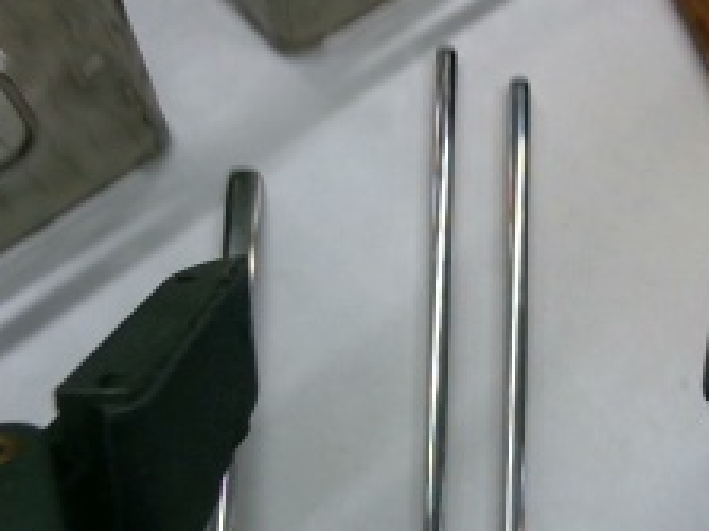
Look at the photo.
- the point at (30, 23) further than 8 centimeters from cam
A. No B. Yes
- B
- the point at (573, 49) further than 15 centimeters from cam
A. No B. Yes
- B
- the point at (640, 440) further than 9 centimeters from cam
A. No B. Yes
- B
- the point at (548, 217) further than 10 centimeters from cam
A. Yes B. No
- A
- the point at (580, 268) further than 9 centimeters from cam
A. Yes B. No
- A
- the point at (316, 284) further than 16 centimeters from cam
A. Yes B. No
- A
